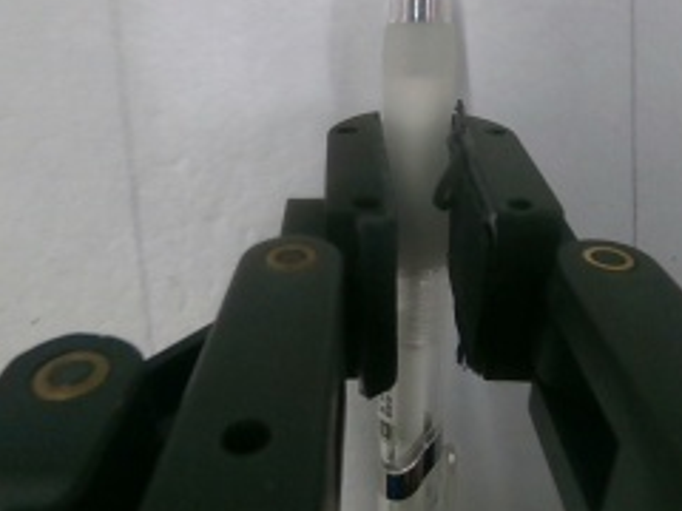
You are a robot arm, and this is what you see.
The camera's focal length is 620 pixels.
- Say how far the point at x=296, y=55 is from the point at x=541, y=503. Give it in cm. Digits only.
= 10.0
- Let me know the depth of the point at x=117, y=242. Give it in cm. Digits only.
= 11.9
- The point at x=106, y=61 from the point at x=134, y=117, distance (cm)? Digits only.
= 1.1
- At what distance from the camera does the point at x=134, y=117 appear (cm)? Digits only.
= 11.5
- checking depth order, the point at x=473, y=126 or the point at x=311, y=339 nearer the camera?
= point at x=311, y=339
